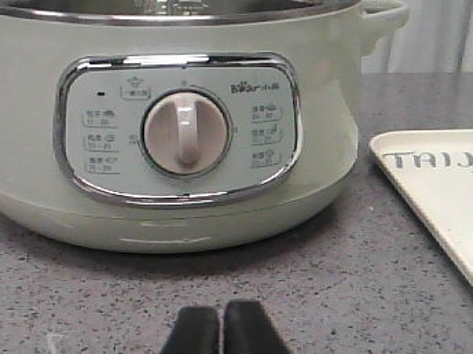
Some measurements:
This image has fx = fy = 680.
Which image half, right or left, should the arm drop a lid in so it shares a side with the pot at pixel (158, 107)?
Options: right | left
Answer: left
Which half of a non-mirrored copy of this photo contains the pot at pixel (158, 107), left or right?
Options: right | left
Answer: left
